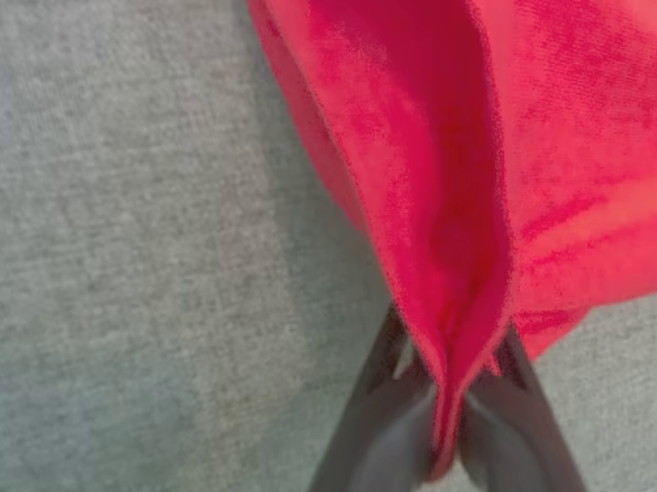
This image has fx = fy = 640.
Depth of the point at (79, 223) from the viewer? ~10.2 centimetres
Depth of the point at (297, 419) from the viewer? ~11.3 centimetres
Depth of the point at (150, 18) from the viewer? ~10.5 centimetres
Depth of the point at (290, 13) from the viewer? ~10.6 centimetres
